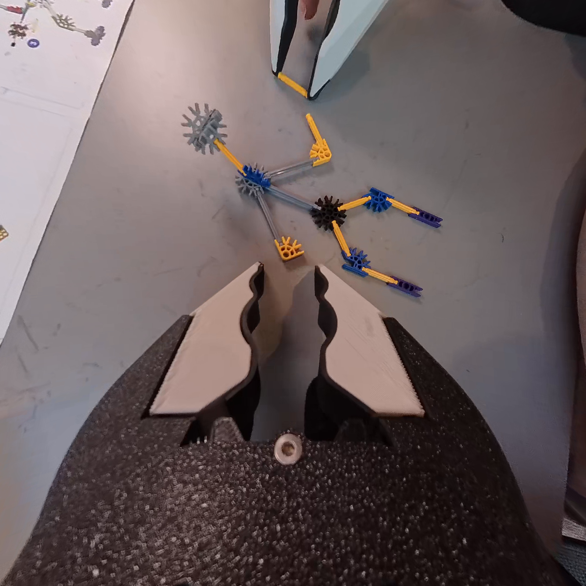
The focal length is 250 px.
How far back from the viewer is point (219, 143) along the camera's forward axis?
0.439ft

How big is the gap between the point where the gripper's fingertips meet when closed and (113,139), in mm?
139

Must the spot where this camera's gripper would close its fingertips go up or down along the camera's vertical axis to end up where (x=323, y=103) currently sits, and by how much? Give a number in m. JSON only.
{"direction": "up", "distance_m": 0.122}

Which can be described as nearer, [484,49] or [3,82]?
[3,82]

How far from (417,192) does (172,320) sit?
186 millimetres

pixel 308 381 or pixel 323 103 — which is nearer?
pixel 308 381

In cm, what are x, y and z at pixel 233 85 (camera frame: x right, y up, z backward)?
(-4.1, 14.3, -17.0)

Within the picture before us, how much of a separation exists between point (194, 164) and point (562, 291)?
273 mm

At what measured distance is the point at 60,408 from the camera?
0.429ft

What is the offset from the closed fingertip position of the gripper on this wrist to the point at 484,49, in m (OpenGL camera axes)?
(0.157, 0.185, -0.049)

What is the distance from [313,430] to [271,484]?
0.110 meters

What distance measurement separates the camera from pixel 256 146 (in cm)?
16.6

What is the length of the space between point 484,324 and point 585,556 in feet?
0.650

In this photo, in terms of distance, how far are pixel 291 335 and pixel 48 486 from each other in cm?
14.6

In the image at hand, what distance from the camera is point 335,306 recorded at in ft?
0.330

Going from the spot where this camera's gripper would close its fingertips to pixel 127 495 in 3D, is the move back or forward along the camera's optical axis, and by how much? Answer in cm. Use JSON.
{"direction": "back", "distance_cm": 10.8}

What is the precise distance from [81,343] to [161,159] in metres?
0.120

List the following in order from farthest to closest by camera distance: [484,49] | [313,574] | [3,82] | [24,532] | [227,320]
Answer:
[484,49]
[3,82]
[24,532]
[227,320]
[313,574]

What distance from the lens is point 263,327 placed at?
0.494 feet

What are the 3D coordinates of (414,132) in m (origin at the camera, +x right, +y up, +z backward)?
(0.090, 0.119, -0.183)

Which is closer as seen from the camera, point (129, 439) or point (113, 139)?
point (129, 439)

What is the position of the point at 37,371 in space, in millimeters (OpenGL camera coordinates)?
(-137, -42, -132)

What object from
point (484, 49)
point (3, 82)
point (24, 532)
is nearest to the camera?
point (24, 532)

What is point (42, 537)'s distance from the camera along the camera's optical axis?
0.043 meters

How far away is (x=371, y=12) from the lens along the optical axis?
0.442ft

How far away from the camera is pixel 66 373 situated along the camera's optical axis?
5.26 inches

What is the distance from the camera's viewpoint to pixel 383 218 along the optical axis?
0.558ft
